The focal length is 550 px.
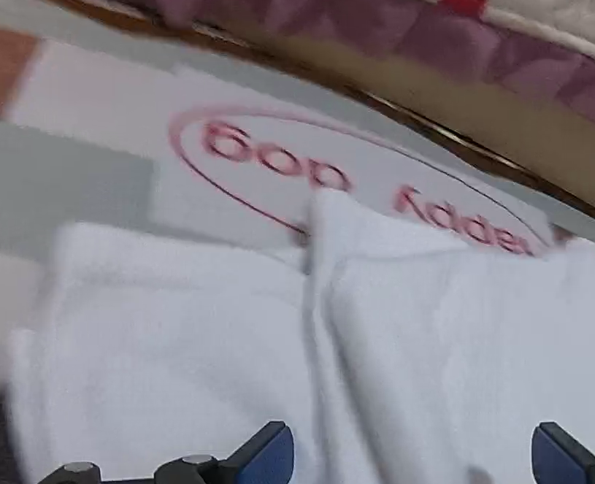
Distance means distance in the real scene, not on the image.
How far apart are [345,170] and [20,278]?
6.98 inches

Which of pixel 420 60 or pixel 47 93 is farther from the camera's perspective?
pixel 420 60

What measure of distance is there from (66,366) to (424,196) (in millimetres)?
230

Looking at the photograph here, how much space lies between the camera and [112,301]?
158mm

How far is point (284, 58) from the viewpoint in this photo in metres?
0.325

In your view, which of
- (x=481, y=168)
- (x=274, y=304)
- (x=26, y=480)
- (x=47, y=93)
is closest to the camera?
(x=26, y=480)

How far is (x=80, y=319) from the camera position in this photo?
15.0cm

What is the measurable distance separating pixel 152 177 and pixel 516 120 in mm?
268

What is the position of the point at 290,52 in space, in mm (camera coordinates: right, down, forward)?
(-8, -114, 321)

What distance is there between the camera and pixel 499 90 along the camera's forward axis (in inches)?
13.71

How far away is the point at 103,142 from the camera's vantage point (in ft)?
0.730

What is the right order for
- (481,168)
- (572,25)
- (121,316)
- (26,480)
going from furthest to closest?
(481,168) → (572,25) → (121,316) → (26,480)

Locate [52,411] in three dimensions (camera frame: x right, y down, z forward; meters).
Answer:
(-0.069, 0.043, 0.135)

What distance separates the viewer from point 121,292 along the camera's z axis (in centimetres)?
16.1

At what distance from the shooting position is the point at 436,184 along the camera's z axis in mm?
332

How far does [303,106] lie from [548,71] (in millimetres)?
168

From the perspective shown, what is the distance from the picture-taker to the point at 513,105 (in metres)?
0.358

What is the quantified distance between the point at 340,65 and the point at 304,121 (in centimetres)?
5.7

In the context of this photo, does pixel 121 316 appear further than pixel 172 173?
No

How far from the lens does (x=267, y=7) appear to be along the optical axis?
296 mm

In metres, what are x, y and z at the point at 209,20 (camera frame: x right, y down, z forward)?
(-0.055, -0.128, 0.298)

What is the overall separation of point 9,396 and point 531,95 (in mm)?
350
